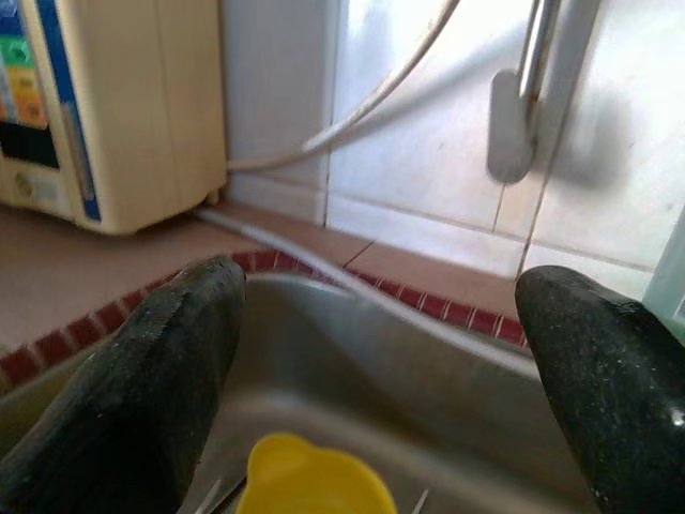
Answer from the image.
Looking at this photo, what's the depth of point [585, 23]? No need to be exact. Spell it out.

Twenty-eight centimetres

Depth to point [478, 372], please. No need to be exact. Spell it out.

Thirty centimetres

how far away is point [585, 23] from point [548, 177]
No need to be exact. Spell it out.

Eleven centimetres

Tell me how far into the scene point [26, 416] sits, measured from the camera. No need to be exact. Spell it out.

Twenty-four centimetres

How much distance separates the camera from point [392, 341]? No need to be exact. Spell it out.

Thirty-three centimetres

From where this photo was taken, how far away is point [548, 177]? No need to be exact. Spell it out.

Thirty-three centimetres

